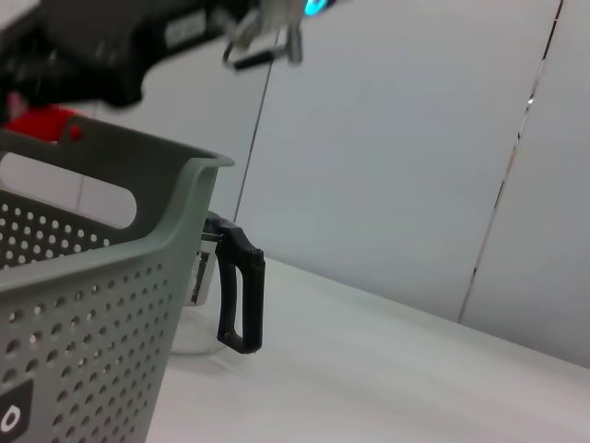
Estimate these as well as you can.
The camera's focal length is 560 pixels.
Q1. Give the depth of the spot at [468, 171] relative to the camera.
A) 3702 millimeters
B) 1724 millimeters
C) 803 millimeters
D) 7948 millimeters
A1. C

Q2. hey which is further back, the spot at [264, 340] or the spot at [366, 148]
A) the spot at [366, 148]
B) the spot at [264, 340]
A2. A

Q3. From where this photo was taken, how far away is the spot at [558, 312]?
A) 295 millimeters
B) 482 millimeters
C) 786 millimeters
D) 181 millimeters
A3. C

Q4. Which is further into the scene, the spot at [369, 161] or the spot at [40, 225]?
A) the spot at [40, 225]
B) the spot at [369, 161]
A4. B

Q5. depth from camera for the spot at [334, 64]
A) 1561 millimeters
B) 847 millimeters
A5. B

